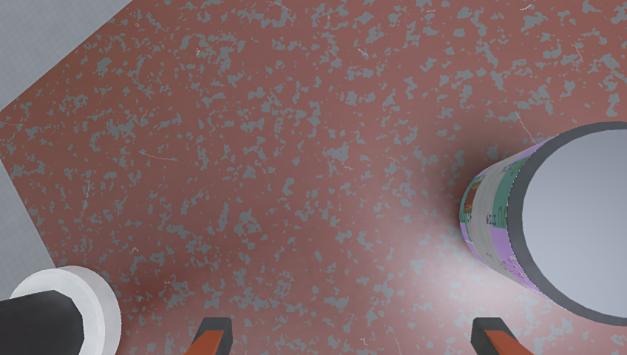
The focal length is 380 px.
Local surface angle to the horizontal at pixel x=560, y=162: 0 degrees
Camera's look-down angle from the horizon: 78 degrees
